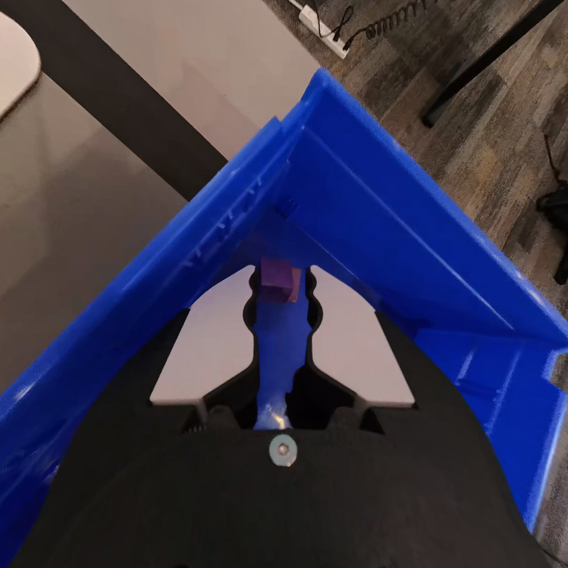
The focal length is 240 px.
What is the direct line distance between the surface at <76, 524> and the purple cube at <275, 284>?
11.6 centimetres
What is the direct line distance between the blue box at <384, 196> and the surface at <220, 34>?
20.7 centimetres
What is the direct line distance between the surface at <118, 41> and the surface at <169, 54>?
3.5 centimetres
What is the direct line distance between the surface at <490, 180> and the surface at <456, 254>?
177.1 centimetres
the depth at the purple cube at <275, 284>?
14.4 centimetres
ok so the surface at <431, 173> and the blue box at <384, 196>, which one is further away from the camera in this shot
the surface at <431, 173>
